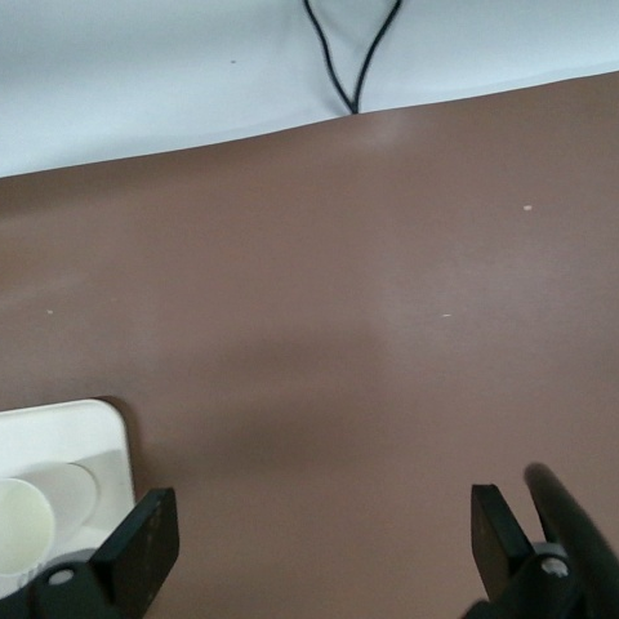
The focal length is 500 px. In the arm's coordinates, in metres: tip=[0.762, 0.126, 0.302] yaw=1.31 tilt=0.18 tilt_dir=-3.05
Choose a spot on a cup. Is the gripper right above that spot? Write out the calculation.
Cup: at (16, 519)
Going straight down, the gripper lands at: (363, 393)
Error right in the image ≈ -0.274 m
Error up in the image ≈ -0.089 m
Image right, in the arm's axes = (cos(yaw), sin(yaw)) = (cos(1.31), sin(1.31)) = (0.258, 0.966)
Image up, in the arm's axes = (-sin(yaw), cos(yaw)) = (-0.966, 0.258)
Move = error right × image right + error up × image up = -0.274 × (0.258, 0.966) + (-0.089) × (-0.966, 0.258) = (0.015, -0.288) m
Target = tip + move = (0.762, 0.126) + (0.015, -0.288) = (0.777, -0.162) m
Distance to move = √(0.015² + (-0.288)²) = 0.288 m
Lined up (within 0.02 m)? 0.288 ≥ 0.02, so no
